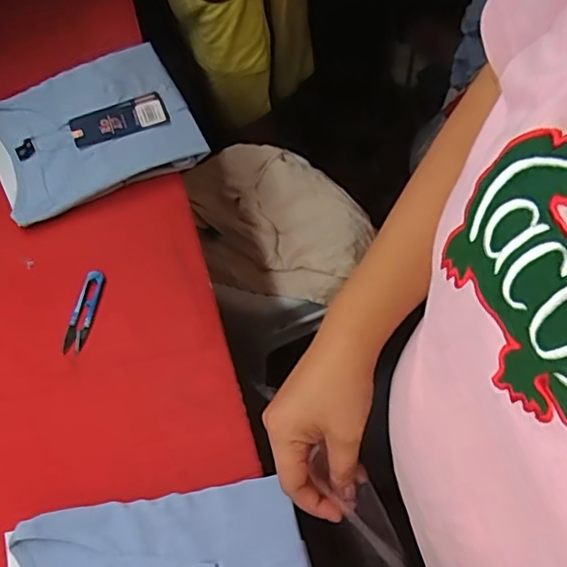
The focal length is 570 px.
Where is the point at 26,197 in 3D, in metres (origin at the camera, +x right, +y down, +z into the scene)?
(-0.311, -0.102, 0.686)

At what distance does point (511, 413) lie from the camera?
0.256m

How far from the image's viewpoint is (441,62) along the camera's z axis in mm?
1903

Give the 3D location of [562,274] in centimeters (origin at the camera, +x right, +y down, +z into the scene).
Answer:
(10.4, -0.2, 22.5)

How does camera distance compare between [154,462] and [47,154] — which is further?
[47,154]

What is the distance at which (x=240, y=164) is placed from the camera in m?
1.005

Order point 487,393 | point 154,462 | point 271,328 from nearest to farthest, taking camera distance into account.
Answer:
1. point 487,393
2. point 154,462
3. point 271,328

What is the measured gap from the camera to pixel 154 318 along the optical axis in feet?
2.065

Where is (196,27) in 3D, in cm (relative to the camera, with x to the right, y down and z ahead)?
(-15.9, -44.9, 106.8)

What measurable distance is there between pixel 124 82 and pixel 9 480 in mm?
516

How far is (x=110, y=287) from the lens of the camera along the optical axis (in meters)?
0.642

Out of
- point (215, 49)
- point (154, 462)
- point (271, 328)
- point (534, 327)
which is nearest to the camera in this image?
point (534, 327)

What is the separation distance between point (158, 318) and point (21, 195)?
0.773 ft

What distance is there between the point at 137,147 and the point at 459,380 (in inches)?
21.72

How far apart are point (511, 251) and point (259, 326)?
0.686m

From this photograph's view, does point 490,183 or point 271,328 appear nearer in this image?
point 490,183

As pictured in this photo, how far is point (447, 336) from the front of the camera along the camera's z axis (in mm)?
297

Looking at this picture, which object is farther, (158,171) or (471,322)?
(158,171)

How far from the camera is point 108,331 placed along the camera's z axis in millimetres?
617

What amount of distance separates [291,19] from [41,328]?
2.497ft

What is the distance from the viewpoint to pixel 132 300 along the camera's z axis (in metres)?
0.636

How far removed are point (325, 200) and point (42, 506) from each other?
2.094ft

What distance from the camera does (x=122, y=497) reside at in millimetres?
521
